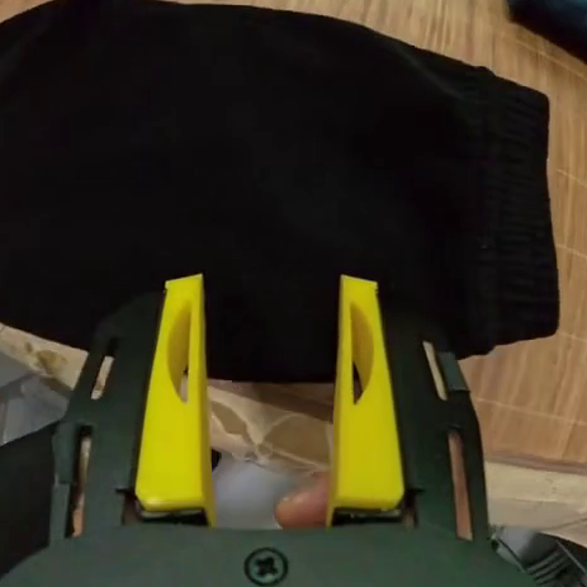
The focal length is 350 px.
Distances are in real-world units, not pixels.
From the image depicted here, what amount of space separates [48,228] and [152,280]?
0.403ft

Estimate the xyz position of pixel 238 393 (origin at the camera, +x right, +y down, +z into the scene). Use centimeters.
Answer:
(-4.7, 8.6, 29.6)

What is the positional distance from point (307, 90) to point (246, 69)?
6.0 centimetres

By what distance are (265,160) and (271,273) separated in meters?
0.091

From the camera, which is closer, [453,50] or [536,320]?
[536,320]

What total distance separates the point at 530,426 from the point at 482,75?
1.057 feet

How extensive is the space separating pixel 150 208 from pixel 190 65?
143mm

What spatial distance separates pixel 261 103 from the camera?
0.898 feet

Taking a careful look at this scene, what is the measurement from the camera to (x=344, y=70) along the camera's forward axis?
269mm

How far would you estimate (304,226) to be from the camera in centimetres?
26.5

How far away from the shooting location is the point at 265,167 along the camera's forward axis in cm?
27.0

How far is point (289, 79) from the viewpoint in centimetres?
27.4

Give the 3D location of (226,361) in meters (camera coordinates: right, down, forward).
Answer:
(-0.052, 0.053, 0.268)

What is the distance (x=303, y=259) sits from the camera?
263 mm

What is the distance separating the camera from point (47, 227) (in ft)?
0.900

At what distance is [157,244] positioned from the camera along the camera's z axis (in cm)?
27.0

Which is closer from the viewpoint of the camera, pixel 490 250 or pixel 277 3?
pixel 490 250

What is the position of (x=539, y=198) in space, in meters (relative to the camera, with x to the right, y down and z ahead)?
(0.187, -0.072, 0.226)

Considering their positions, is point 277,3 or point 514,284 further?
point 277,3

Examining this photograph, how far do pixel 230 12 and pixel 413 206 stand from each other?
262 millimetres

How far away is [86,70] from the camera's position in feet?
0.925
